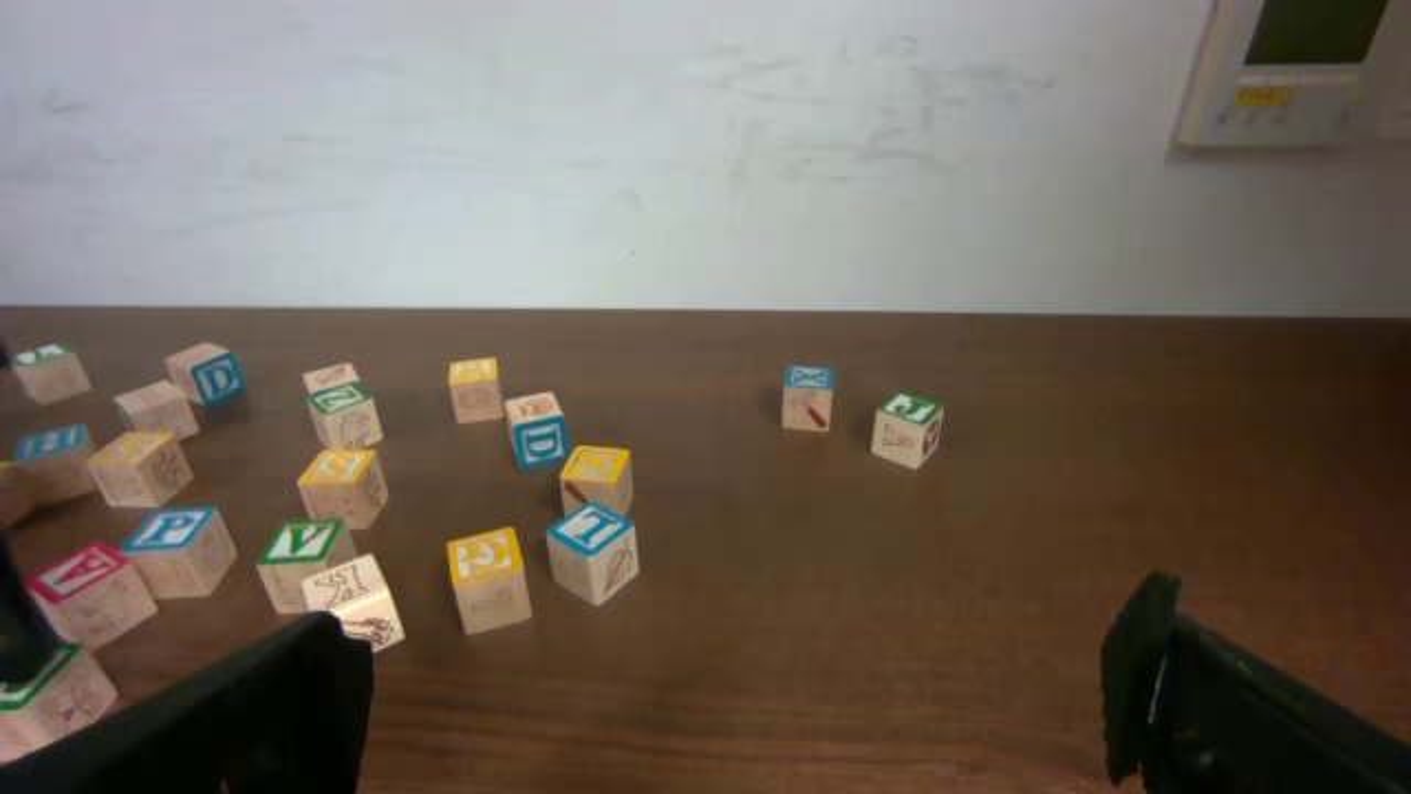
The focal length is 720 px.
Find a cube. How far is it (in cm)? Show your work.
Location: (488, 563)
Endpoints: (477, 534), (500, 624)
Span in pixels = √((500 − 477)² + (624 − 534)²) = 93 px
True span ≈ 4.1 cm
Distance from the camera = focal length × true span / span in pixels = 720 × 4.1 / 93 = 31.7 cm
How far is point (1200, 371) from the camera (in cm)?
52.7
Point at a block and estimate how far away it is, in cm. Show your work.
Location: (596, 563)
Endpoints: (556, 579), (633, 524)
Span in pixels = √((633 − 556)² + (579 − 524)²) = 95 px
True span ≈ 4.6 cm
Distance from the camera = focal length × true span / span in pixels = 720 × 4.6 / 95 = 34.9 cm
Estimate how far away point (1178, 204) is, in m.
0.57
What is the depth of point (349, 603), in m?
0.29
